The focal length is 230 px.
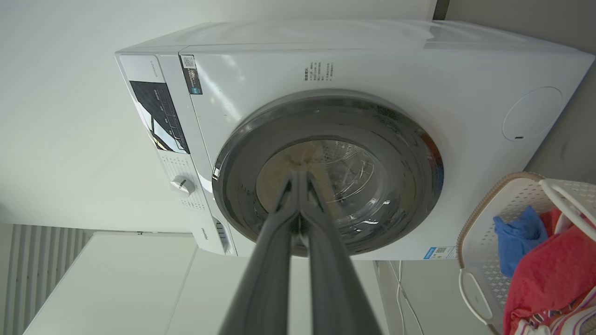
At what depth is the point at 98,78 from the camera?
97.4 cm

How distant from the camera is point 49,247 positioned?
1.739 m

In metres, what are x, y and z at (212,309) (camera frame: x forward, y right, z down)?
(1.158, -0.425, 0.735)

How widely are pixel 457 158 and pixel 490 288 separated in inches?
11.76

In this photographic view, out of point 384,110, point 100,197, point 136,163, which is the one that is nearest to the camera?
point 384,110

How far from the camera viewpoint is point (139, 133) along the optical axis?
1.142m

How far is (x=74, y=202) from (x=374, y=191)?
6.254 ft

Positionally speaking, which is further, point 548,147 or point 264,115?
point 548,147

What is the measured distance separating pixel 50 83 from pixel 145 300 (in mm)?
1150

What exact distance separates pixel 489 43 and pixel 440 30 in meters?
0.171

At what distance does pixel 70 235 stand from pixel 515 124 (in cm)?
266.4

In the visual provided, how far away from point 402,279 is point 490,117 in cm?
108.4

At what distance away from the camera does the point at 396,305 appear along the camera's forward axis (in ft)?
4.143

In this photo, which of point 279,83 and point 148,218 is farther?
point 148,218

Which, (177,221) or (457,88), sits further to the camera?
(177,221)

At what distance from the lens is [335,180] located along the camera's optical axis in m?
0.579

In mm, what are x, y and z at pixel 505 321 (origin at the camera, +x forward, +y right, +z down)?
(380, 368, 275)

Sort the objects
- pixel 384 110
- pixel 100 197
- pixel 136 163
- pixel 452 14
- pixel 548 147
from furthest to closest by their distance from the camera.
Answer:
pixel 100 197 → pixel 136 163 → pixel 452 14 → pixel 548 147 → pixel 384 110

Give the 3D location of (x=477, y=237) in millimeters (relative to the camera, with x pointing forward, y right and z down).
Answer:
(522, 420, 167)

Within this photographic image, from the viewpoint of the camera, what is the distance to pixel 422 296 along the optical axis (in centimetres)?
100.2

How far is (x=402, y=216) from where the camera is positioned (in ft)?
1.728

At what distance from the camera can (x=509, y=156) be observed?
0.468 m

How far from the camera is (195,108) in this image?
42.0cm
